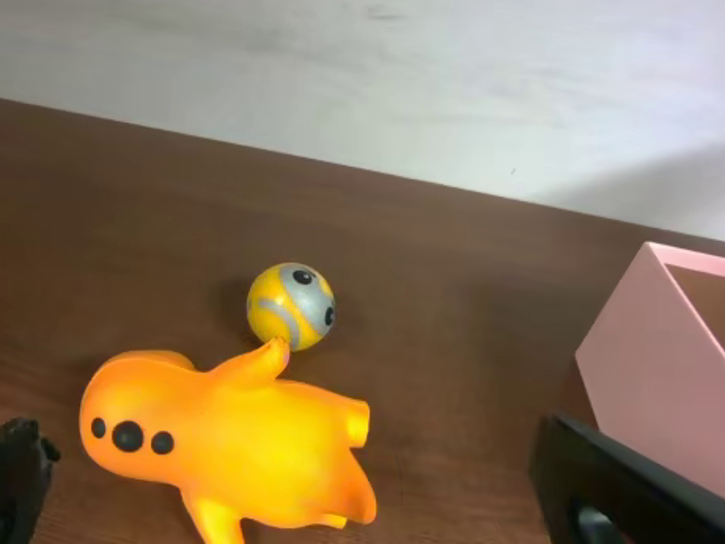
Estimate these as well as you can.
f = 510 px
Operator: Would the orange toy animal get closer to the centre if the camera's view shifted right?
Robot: No
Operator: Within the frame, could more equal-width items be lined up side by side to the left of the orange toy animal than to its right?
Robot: No
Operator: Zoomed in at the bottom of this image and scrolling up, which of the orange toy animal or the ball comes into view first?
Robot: The orange toy animal
